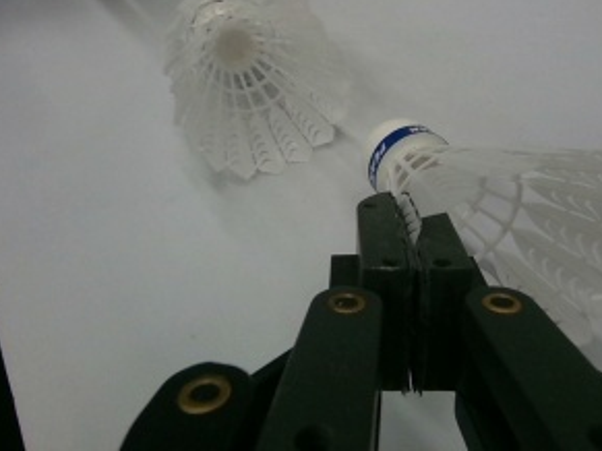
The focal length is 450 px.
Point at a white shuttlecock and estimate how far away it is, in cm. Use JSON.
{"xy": [255, 69], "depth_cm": 18.4}
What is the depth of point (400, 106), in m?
0.191
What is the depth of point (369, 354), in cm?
5.9
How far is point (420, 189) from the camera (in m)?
0.112
